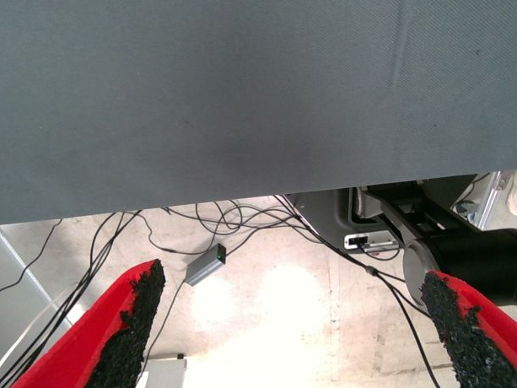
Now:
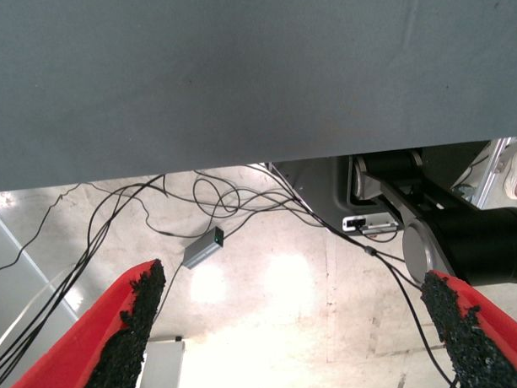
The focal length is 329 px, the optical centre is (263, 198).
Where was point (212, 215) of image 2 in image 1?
[214, 232]
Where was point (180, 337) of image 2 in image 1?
[182, 355]
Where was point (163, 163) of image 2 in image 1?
[161, 197]
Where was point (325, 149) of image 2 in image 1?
[319, 184]
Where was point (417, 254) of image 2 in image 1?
[417, 274]
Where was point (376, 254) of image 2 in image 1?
[377, 274]
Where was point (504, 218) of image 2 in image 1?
[504, 240]
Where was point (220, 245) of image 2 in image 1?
[222, 262]
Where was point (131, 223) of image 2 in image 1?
[134, 240]
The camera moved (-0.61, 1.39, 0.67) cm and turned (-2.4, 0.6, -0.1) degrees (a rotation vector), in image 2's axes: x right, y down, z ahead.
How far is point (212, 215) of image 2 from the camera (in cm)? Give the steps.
In image 1: (214, 232)
Lens distortion: small
With the camera's turn undone = (214, 232) rotated by (2.4, -0.6, 0.1) degrees = (211, 218)
Parallax in y = 218 − 215 = 3 px, too small to triangulate
Depth by eye ≈ 142.6 cm
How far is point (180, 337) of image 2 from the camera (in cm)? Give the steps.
In image 1: (182, 355)
Lens distortion: small
With the camera's turn undone = (182, 355) rotated by (2.4, -0.6, 0.1) degrees = (180, 339)
Parallax in y = 339 − 337 = 2 px, too small to triangulate
Depth by eye ≈ 203.8 cm
